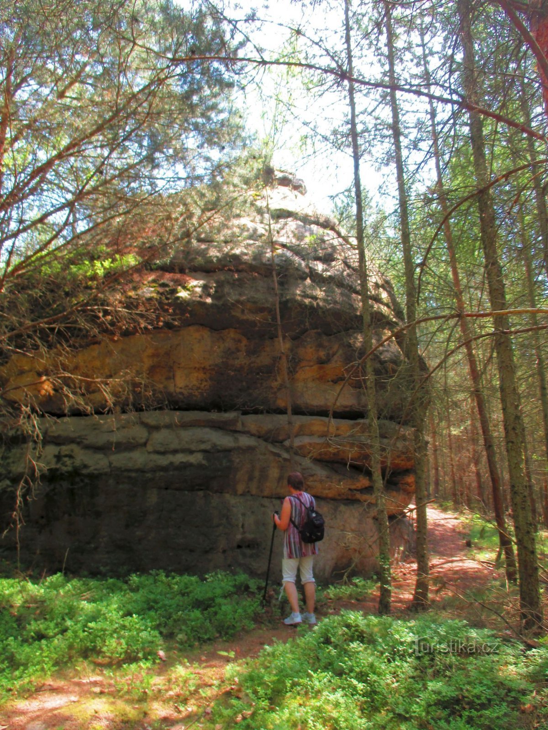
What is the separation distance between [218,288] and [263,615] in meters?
5.07

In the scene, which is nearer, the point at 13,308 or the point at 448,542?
the point at 13,308

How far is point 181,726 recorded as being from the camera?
151 inches

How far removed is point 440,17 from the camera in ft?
16.1

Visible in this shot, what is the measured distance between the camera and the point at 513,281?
576cm

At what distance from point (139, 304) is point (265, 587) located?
4.64 meters

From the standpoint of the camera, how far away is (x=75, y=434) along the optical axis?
8305 millimetres

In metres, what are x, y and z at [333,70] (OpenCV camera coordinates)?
(0.51, -2.56, 4.35)

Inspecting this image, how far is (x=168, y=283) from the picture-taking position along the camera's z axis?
841cm

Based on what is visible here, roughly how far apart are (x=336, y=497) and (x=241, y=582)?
7.30 feet

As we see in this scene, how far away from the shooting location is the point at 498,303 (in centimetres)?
516

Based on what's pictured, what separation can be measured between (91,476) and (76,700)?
4.11 m

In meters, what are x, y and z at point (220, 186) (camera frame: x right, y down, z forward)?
(-0.82, -2.76, 7.75)

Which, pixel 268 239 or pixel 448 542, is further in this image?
pixel 448 542

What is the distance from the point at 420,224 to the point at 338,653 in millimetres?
4703

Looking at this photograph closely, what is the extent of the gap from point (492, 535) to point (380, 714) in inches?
503

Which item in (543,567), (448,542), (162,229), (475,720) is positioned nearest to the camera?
(475,720)

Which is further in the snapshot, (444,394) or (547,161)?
(444,394)

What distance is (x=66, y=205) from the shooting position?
6207 millimetres

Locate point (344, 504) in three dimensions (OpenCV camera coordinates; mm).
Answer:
(1207, 2394, 8570)

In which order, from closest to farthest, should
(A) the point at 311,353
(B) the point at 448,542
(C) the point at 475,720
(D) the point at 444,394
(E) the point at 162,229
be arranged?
1. (C) the point at 475,720
2. (D) the point at 444,394
3. (E) the point at 162,229
4. (A) the point at 311,353
5. (B) the point at 448,542

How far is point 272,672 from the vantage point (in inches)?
161

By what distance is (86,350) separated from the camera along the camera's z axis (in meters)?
8.43
